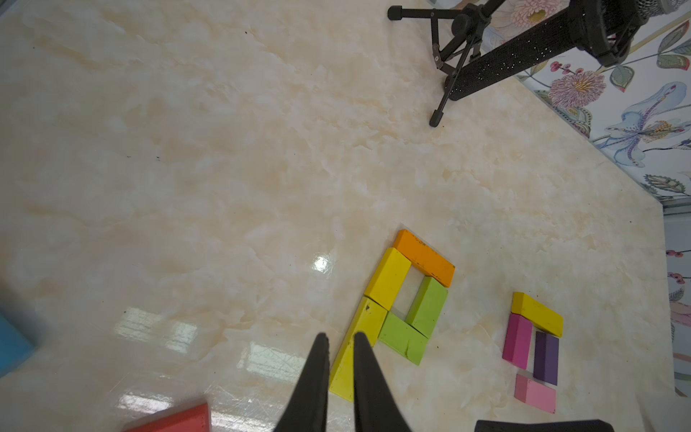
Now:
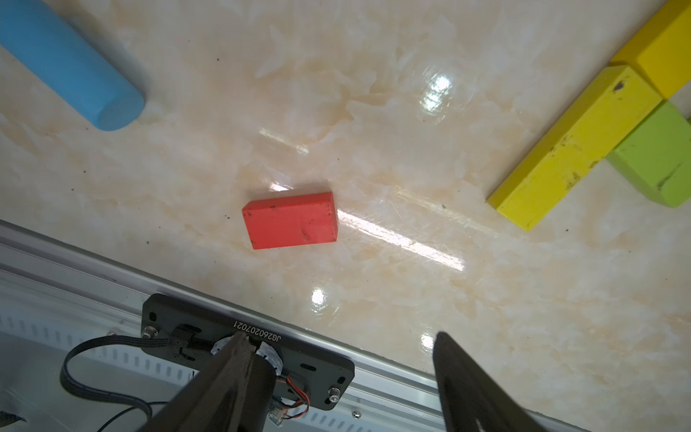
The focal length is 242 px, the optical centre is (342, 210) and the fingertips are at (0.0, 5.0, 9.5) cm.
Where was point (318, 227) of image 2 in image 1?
out of view
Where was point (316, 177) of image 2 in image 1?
[194, 391]
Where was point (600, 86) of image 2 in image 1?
[361, 307]
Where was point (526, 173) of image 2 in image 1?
[340, 360]
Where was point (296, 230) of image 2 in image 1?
out of view
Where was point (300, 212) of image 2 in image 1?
[176, 430]
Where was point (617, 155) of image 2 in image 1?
[381, 340]
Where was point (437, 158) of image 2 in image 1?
[288, 358]
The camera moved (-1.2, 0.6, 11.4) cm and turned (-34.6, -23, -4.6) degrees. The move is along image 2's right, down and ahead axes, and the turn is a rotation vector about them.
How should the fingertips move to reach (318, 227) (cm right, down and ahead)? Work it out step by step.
Same point in image 1: out of view, so can't triangulate
Depth: about 16.2 cm
Right of the camera = (x - centre x) * depth / focal length = (318 - 342) * 16.2 / 242 = -1.6 cm
Down from the camera = (y - centre y) * depth / focal length = (227 - 210) * 16.2 / 242 = 1.1 cm
Offset = (right, down, depth) - fingertips = (-1.6, 1.1, 16.2) - (0.0, 5.0, 9.5) = (-1.6, -3.9, 6.7) cm
Between the fingers? no
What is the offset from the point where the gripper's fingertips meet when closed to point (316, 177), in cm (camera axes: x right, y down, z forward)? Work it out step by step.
Same point in image 1: (194, 391)
Lens distortion: small, but non-square pixels can throw off triangulation
Depth: about 16.4 cm
Right of the camera = (x - centre x) * depth / focal length = (316 - 342) * 16.4 / 242 = -1.8 cm
Down from the camera = (y - centre y) * depth / focal length = (177 - 210) * 16.4 / 242 = -2.2 cm
Offset = (right, down, depth) - fingertips = (-1.8, -2.2, 16.4) - (0.0, 5.0, 9.5) = (-1.8, -7.2, 6.9) cm
Between the fingers? no
